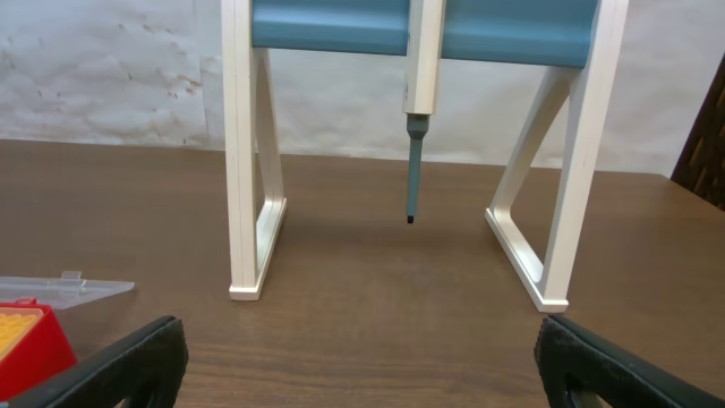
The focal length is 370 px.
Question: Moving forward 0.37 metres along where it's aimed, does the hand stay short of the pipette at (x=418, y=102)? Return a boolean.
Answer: false

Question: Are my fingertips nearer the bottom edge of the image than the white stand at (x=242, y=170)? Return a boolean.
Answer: true

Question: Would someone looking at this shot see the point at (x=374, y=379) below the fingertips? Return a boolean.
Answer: true

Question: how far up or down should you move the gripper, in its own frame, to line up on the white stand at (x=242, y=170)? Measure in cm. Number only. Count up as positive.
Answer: -4.3

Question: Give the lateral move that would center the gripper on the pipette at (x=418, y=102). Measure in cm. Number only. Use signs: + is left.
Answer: -3.8

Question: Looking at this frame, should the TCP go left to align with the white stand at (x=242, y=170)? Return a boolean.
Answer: true

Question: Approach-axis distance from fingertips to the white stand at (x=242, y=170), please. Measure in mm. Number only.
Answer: 203

